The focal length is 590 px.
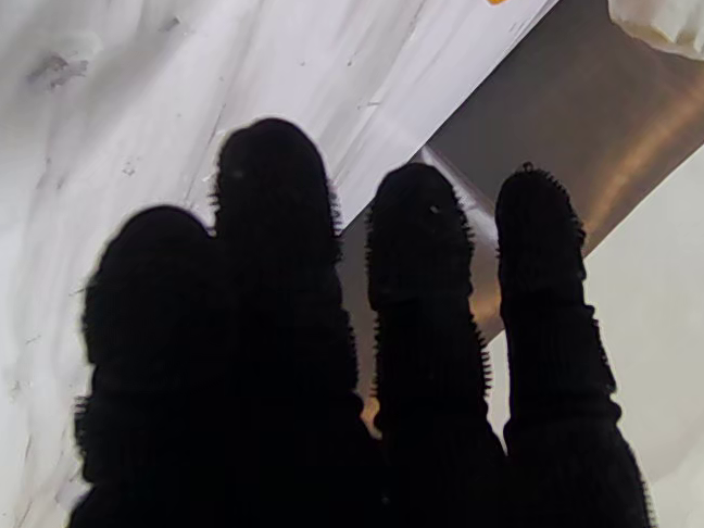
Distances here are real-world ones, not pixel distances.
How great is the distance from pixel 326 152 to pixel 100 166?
178 mm

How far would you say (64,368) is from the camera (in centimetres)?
34.2

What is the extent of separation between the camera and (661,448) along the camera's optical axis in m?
0.498

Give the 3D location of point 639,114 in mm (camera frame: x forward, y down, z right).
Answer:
(495, -134, 257)

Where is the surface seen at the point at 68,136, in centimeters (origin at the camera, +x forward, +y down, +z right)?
(19.6, -4.0, -8.7)

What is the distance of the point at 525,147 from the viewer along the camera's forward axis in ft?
1.736

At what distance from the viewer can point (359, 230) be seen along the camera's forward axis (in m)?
0.591

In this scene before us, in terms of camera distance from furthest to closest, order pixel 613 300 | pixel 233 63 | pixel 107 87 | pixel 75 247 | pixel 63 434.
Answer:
pixel 613 300 → pixel 63 434 → pixel 75 247 → pixel 233 63 → pixel 107 87

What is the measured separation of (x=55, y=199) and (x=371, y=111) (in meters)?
0.209

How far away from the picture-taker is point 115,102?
198mm

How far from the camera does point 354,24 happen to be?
0.270 meters

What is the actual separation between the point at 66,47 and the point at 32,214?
0.071 meters

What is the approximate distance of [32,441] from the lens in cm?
39.9

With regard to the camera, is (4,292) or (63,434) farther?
(63,434)

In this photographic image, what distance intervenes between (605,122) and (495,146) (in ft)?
0.331

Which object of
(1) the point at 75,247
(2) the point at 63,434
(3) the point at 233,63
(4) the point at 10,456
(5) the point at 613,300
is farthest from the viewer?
(5) the point at 613,300

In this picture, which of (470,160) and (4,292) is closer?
(4,292)

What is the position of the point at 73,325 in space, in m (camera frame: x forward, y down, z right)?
(0.307, 0.029, -0.131)

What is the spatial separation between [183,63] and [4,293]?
11.3cm

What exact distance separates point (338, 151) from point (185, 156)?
15.2cm

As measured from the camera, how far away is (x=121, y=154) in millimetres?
223

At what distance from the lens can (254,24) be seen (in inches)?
8.54

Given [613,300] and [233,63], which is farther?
[613,300]
